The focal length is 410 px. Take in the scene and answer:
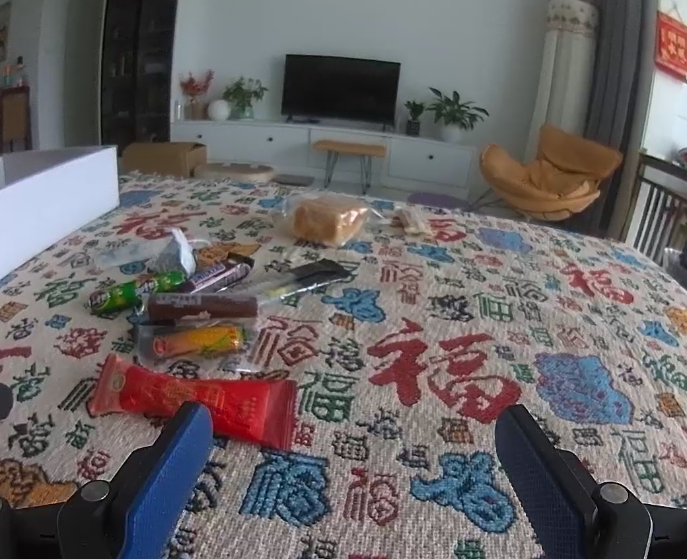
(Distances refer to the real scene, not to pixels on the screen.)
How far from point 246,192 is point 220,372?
48.0 centimetres

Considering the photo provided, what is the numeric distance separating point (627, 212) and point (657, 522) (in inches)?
103.34

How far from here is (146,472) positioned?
0.235ft

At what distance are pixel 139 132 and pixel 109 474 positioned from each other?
11.660 feet

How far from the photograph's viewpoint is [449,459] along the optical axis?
0.730ft

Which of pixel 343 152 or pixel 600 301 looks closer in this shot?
pixel 600 301

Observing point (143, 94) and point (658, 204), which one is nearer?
point (658, 204)

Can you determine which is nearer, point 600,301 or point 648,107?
point 600,301

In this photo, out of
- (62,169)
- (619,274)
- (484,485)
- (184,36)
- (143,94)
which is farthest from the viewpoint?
(143,94)

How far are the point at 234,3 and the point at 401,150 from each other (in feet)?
5.96

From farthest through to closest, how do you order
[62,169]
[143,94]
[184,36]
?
[143,94] → [184,36] → [62,169]

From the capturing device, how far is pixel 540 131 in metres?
2.39

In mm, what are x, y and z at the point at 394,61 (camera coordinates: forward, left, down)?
(2700, -371, -1609)

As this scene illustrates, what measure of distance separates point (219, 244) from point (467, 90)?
9.204 ft

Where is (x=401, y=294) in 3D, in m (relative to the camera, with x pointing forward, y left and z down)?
(0.404, -0.058, 0.015)

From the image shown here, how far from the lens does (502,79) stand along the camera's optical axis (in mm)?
2619

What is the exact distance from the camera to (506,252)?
0.55 m

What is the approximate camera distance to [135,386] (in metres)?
0.22

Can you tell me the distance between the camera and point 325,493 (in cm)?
19.6

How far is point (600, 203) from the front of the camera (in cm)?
219.2

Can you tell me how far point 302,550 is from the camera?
0.534ft

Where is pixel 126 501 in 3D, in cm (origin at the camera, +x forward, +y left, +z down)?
(6.1, 4.2, 4.2)

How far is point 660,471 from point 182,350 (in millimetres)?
358
